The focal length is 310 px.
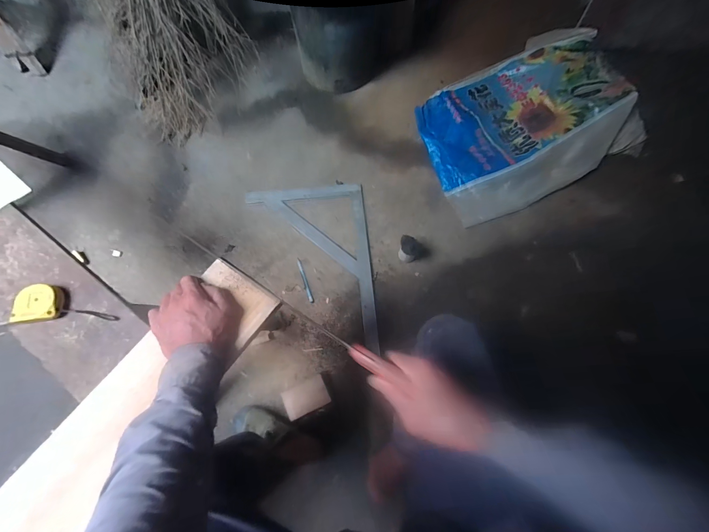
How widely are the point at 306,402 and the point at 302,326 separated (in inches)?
8.39

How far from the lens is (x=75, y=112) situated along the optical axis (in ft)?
3.851

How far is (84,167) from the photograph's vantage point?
1.083m

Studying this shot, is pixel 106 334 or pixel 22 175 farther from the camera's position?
pixel 22 175

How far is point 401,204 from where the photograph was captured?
104.2 cm

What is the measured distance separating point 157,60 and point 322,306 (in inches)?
38.22

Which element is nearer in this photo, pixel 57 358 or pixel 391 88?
pixel 57 358

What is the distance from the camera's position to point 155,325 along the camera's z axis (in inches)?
16.79

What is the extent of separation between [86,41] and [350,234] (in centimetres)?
125.8

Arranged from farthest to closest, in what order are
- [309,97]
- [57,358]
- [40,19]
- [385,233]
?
[40,19] > [309,97] > [385,233] > [57,358]

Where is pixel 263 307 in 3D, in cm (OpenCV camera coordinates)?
(-13.7, 6.2, 46.2)

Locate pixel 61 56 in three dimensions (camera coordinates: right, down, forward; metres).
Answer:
(-1.158, -0.830, 1.212)

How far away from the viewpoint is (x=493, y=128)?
44.03 inches

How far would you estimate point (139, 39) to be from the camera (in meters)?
0.981

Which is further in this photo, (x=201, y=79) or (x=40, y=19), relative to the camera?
(x=40, y=19)

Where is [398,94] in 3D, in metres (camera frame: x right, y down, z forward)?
(0.166, -0.651, 1.165)

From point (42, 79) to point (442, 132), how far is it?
5.177 ft

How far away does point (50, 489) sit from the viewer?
377 mm

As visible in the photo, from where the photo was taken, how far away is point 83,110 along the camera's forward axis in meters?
1.166

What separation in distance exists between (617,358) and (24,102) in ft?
7.411

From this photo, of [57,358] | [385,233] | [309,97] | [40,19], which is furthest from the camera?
[40,19]

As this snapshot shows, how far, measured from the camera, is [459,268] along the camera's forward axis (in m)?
0.976

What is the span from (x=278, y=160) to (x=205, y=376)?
0.889 m
